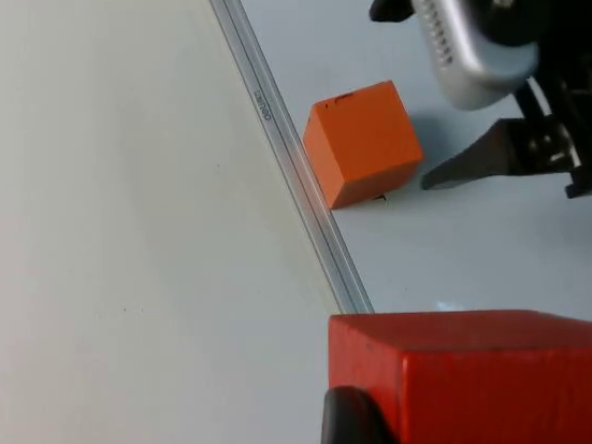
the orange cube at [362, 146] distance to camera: 369 mm
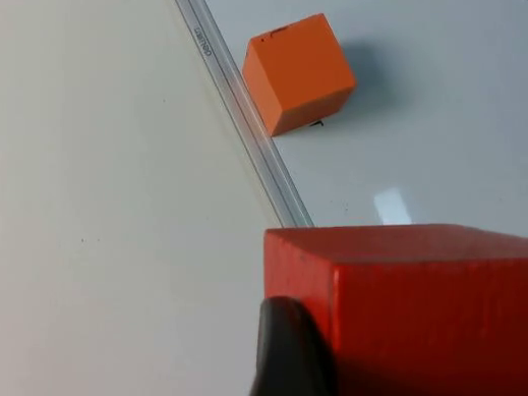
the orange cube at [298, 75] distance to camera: 372 mm
